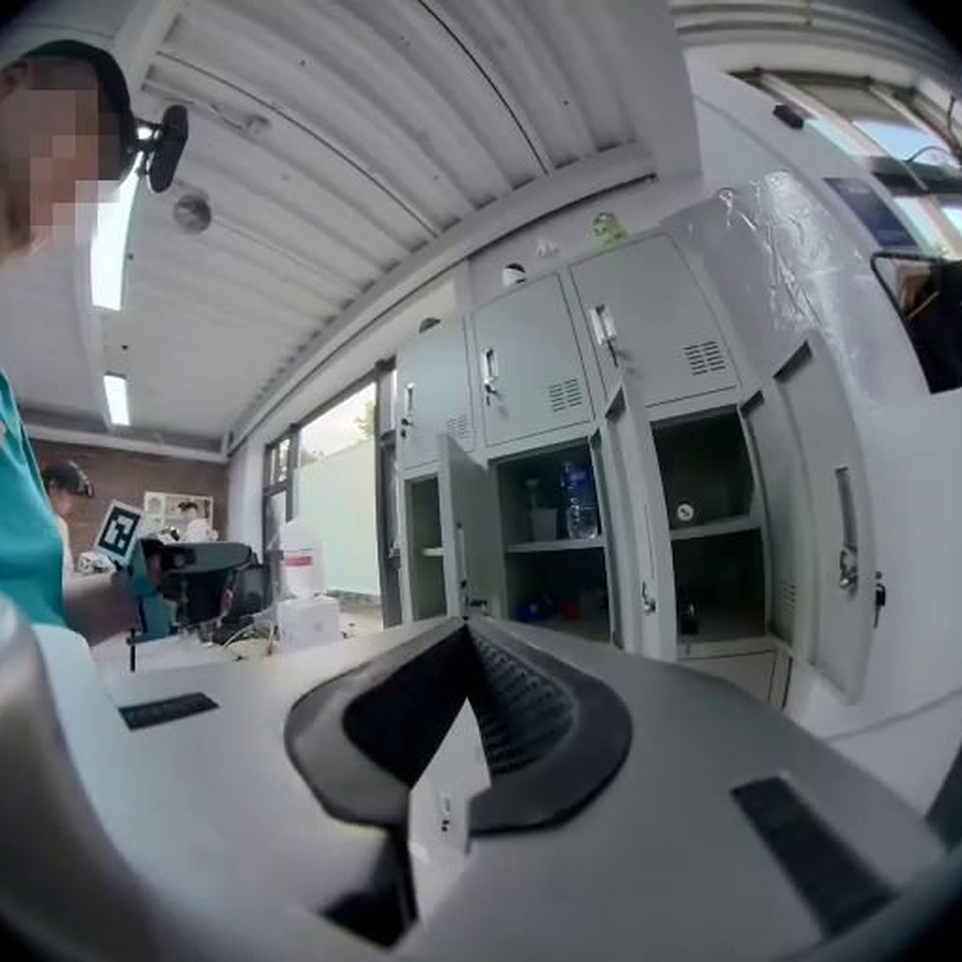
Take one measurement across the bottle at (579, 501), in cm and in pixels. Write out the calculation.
Physical size ≈ 17.7 cm
Opposite edges: (576, 462), (582, 539)
Size in pixels = √((582 − 576)² + (539 − 462)²) = 77 px
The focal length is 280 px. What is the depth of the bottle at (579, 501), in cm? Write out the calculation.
Distance from the camera = focal length × physical size / size in pixels = 280 × 17.7 / 77 = 64.4 cm
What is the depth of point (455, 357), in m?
0.782
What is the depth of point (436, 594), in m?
0.869
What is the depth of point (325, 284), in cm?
166.5
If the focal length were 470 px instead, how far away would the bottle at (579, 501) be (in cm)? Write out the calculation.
Distance from the camera = focal length × physical size / size in pixels = 470 × 17.7 / 77 = 108.0 cm
